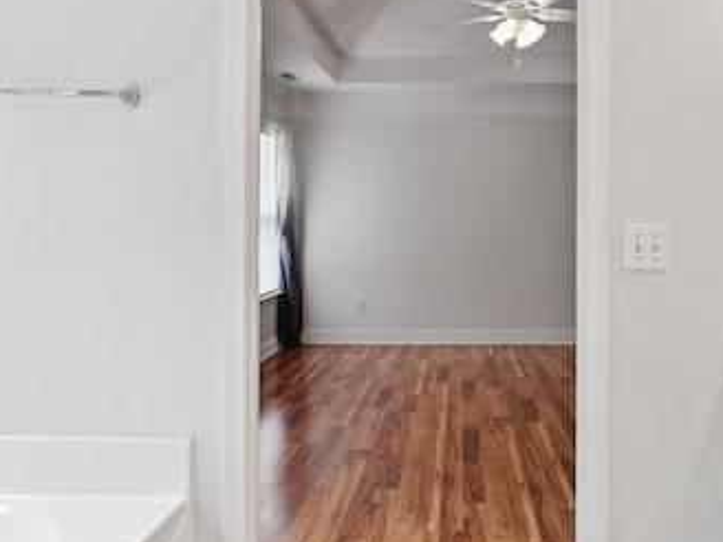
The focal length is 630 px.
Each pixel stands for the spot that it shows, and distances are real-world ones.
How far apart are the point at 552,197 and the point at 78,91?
508 centimetres

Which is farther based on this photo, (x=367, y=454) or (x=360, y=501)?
(x=367, y=454)

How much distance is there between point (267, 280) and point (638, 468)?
471cm

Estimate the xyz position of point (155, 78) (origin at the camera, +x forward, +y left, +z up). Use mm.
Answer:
(1764, 538, 522)

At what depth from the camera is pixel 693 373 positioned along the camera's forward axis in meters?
1.61

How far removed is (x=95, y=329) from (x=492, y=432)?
2429mm

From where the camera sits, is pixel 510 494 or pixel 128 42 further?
pixel 510 494

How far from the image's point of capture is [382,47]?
5387mm

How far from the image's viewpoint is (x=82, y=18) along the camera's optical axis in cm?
178

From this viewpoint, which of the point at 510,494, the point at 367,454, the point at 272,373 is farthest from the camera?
the point at 272,373

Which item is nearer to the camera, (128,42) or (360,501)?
(128,42)

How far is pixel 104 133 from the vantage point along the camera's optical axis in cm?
180

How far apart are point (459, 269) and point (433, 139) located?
4.35 ft

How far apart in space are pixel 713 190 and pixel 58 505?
1894 mm

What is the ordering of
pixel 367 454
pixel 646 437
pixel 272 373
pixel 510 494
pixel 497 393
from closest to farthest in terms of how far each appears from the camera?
pixel 646 437 < pixel 510 494 < pixel 367 454 < pixel 497 393 < pixel 272 373

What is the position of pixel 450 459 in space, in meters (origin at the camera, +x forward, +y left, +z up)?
(3.25, -0.47, -0.95)

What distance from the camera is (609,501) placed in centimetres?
166

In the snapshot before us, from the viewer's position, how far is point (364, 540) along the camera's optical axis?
2.44 metres

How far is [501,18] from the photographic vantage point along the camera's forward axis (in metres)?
3.62

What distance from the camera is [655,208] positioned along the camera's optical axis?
1587 millimetres

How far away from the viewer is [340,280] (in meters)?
6.43

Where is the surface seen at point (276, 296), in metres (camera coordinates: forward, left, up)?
(6.13, 0.75, -0.22)

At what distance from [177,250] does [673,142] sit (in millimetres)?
1360
